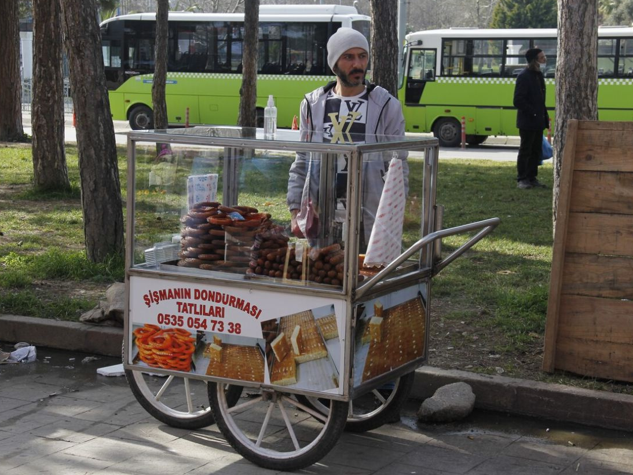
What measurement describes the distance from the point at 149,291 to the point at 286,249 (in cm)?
71

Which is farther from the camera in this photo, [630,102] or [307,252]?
[630,102]

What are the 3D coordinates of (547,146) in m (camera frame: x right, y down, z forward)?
(3.39, -1.33, 13.77)

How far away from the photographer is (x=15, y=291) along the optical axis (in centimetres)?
716

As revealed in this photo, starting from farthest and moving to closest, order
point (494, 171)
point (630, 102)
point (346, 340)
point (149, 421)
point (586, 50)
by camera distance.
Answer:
point (630, 102), point (494, 171), point (586, 50), point (149, 421), point (346, 340)

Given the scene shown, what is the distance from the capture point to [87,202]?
7959mm

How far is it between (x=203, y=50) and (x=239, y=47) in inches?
43.3

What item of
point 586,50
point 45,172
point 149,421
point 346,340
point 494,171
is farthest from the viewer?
point 494,171

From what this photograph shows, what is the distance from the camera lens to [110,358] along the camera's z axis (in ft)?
20.0

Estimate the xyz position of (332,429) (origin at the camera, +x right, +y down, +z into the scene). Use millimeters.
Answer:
(68, 842, 4094)

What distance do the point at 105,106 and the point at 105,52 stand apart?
19.8 m

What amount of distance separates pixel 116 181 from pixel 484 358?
153 inches

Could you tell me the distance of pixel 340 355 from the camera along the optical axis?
3937 millimetres

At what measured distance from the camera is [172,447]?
4.48 m

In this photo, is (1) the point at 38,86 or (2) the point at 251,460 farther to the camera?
(1) the point at 38,86

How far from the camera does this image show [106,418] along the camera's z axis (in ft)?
16.0

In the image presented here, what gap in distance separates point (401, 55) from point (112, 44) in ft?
27.4

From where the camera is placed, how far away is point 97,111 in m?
7.93

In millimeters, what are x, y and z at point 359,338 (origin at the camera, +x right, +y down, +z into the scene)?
(187, 432, 4019)

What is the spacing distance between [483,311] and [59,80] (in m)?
8.54

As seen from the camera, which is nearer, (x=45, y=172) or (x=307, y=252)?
(x=307, y=252)

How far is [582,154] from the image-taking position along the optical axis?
5.32 metres

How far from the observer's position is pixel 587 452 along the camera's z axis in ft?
14.9
